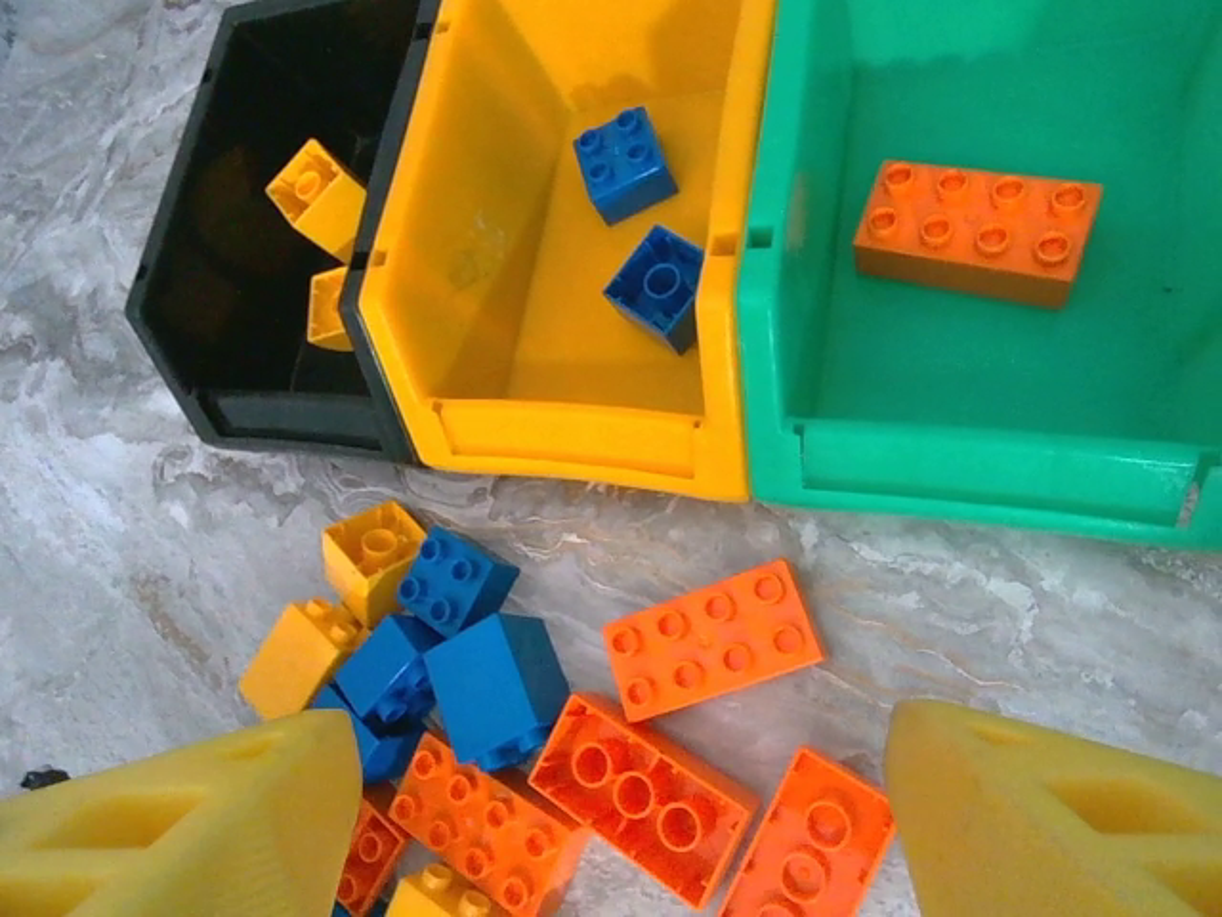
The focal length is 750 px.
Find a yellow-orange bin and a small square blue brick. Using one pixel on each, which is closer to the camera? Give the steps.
Yellow-orange bin: at (516, 371), depth ≈ 29.7 cm
Small square blue brick: at (455, 583), depth ≈ 26.6 cm
Compare the depths: 26.6 < 29.7
Answer: small square blue brick
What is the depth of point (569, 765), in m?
0.235
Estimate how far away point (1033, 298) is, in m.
0.224
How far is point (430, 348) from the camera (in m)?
0.253
